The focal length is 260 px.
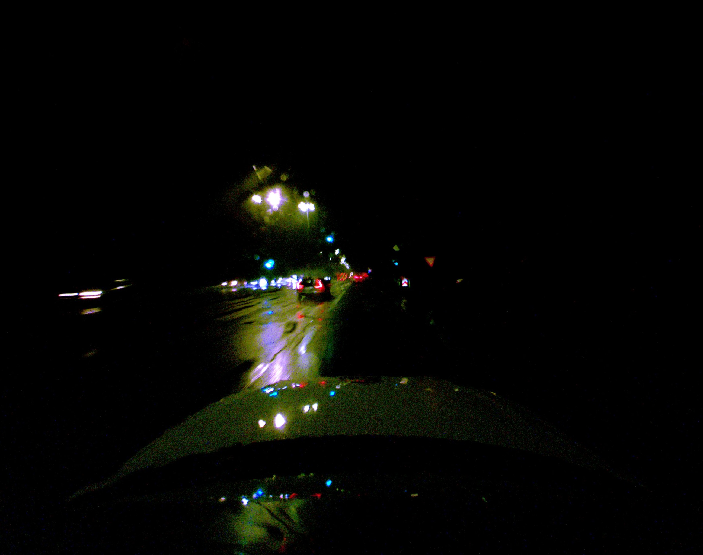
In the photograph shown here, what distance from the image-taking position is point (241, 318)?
360 inches

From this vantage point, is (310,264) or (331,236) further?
(310,264)

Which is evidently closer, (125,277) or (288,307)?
(288,307)

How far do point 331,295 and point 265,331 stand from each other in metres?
10.7

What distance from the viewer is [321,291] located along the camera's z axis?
16.0 metres

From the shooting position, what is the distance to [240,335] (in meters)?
6.60

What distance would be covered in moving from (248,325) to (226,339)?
5.76ft

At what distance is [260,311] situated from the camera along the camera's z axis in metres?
11.0

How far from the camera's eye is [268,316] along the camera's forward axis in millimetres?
9568

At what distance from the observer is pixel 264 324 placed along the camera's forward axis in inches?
313

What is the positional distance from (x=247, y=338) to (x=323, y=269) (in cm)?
348

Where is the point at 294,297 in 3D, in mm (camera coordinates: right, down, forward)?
(-3649, 1280, 15499)

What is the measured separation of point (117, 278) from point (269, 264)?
2108 centimetres

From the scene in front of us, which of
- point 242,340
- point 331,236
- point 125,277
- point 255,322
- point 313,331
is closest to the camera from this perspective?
point 242,340

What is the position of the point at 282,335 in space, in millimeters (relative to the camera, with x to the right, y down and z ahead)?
(-1867, 1486, 6666)

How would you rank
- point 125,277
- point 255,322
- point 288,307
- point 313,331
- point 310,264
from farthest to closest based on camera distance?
point 310,264
point 125,277
point 288,307
point 255,322
point 313,331

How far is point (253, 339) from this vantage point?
6168 millimetres

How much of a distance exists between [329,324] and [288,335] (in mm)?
1453

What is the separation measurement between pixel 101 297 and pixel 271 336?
15251 millimetres

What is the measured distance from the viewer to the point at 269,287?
1045 inches

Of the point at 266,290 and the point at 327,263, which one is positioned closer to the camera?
the point at 327,263

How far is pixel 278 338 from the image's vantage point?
20.2ft

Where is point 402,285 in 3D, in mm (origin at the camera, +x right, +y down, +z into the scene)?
(4025, 811, 23211)
